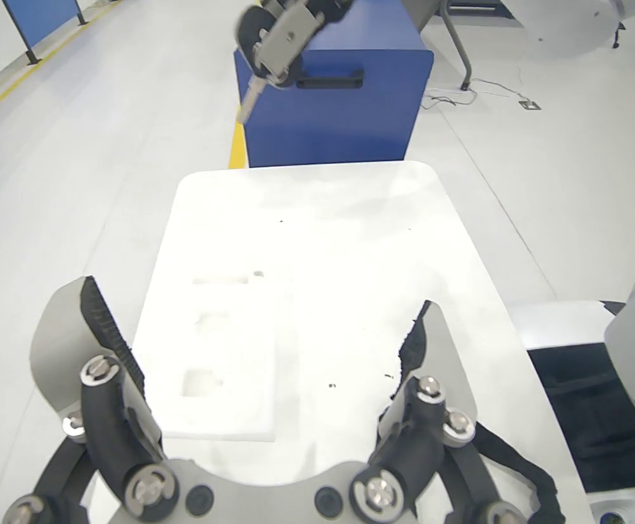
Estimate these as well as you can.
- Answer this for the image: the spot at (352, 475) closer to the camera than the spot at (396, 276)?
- Yes.
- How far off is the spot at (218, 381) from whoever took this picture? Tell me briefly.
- Around 376 millimeters.
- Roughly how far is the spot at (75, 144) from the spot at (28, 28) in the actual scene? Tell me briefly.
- Just about 2548 millimeters.
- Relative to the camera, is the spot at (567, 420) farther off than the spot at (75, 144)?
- No.
